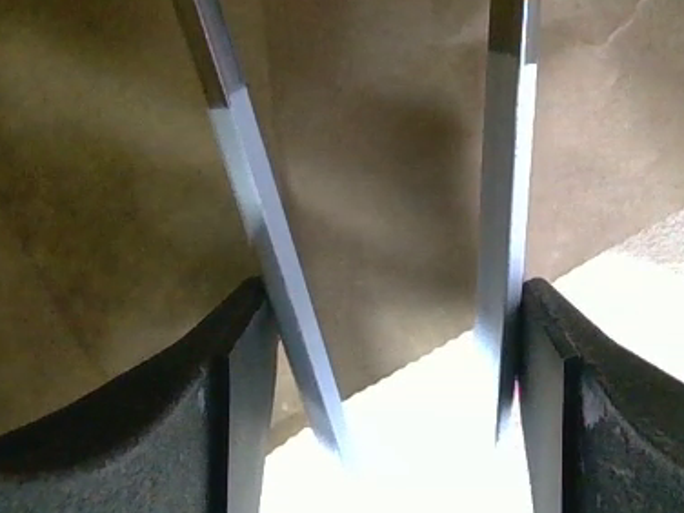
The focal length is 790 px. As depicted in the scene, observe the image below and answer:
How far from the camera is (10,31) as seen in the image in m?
0.150

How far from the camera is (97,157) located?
0.157m

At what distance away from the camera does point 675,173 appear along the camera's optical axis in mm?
149

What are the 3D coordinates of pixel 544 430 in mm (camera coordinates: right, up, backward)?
(29, -25, -113)

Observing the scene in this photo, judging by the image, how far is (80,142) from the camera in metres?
0.157

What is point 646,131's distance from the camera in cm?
14.8

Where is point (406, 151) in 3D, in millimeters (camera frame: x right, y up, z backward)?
(13, 20, -151)

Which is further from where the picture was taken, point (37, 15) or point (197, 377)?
point (37, 15)

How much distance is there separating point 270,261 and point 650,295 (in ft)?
0.271

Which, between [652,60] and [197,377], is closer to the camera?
[197,377]

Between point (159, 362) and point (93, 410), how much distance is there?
16mm

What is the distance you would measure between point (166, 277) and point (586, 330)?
0.291ft

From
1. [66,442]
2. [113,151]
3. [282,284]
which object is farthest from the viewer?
[113,151]

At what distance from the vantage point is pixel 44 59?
15.1cm

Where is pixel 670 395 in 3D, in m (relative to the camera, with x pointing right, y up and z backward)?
(0.038, -0.016, -0.088)

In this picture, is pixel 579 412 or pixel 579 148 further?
pixel 579 148

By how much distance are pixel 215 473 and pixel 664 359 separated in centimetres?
11.2

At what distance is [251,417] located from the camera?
0.117 m

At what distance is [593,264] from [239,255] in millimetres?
75

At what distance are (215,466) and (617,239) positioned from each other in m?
0.100

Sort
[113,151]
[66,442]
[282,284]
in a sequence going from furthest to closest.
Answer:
[113,151], [282,284], [66,442]

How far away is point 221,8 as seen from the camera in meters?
0.134

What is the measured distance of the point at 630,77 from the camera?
14.4 cm
